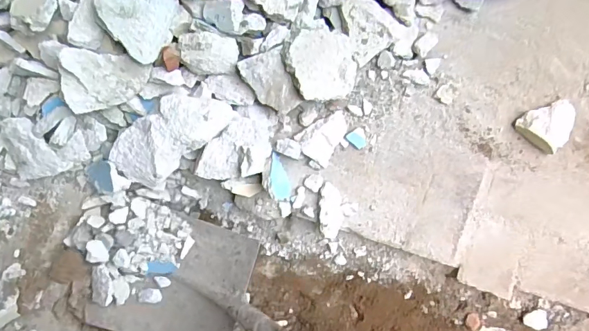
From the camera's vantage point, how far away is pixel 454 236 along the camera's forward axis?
0.829 meters

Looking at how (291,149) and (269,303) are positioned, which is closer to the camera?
(291,149)

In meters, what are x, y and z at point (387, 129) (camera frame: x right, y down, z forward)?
(0.173, -0.067, 0.835)

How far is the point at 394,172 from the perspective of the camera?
83.4cm

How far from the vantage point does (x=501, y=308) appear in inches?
34.74

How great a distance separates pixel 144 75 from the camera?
723mm

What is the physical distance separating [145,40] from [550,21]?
726 millimetres

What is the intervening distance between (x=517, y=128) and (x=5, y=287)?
956 mm

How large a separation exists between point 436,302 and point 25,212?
0.804 meters

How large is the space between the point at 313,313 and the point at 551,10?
73.2 cm

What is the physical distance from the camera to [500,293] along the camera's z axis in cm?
83.4

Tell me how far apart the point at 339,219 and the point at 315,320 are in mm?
223

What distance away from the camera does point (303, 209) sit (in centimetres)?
82.2

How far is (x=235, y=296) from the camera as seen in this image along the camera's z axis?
0.763 meters

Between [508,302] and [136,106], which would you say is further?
[508,302]

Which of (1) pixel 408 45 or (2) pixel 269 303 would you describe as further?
(2) pixel 269 303

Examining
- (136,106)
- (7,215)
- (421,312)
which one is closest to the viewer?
(136,106)

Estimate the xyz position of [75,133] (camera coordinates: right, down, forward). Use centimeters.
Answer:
(-36.6, -5.3, 75.5)

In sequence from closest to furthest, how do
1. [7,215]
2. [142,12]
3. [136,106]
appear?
[142,12] < [136,106] < [7,215]

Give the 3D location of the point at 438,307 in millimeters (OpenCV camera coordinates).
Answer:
(291, 285, 908)

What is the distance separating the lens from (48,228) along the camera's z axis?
32.30 inches

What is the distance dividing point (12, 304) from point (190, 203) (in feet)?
1.135

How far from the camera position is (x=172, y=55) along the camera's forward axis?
2.320 ft
